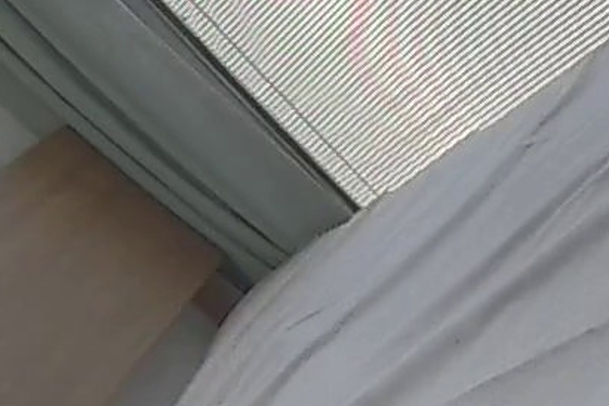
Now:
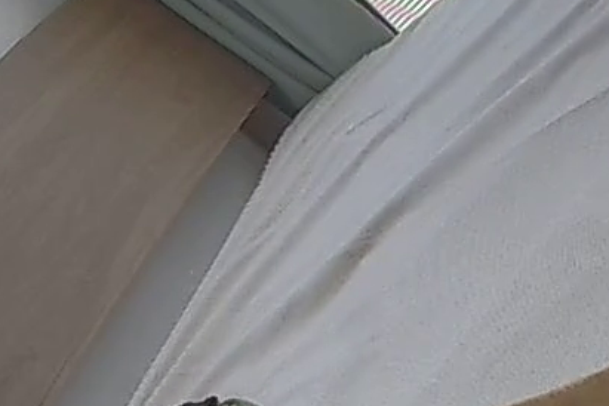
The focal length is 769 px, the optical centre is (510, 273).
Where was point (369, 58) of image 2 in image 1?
[324, 239]
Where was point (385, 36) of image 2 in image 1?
[345, 215]
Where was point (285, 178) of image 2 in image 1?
[221, 371]
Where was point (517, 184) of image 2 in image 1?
out of view
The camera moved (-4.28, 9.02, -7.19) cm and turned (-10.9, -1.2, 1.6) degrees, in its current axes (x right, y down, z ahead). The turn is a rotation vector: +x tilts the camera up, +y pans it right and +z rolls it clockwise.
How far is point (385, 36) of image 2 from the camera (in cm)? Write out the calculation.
Match in image 1: (345, 215)
Lens distortion: too large to triangulate
Depth ≈ 137.4 cm
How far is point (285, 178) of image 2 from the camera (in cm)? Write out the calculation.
Match in image 1: (221, 371)
Lens distortion: too large to triangulate
Depth ≈ 116.2 cm
